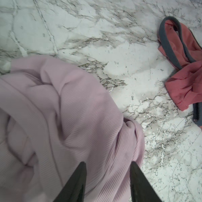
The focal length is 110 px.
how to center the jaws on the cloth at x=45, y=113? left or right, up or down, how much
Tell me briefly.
Approximately 7.0 centimetres to the left and 1.9 centimetres up.
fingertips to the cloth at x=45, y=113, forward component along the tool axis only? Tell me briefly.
Approx. 5.2 centimetres.
